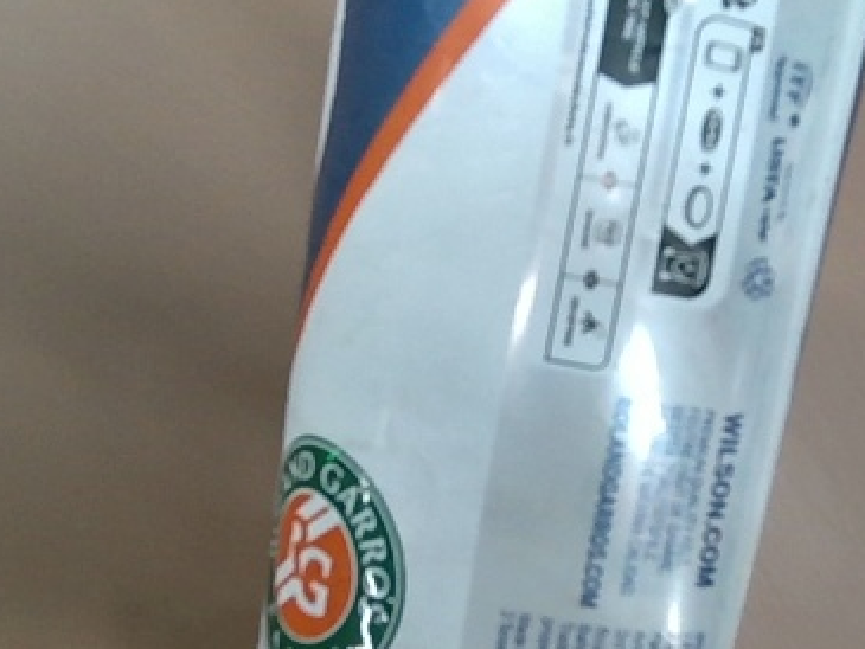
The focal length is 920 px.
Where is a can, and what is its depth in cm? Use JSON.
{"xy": [607, 27], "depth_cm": 9.5}
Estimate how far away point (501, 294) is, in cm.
10.0
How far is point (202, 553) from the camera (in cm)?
26.3
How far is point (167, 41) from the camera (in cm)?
25.9
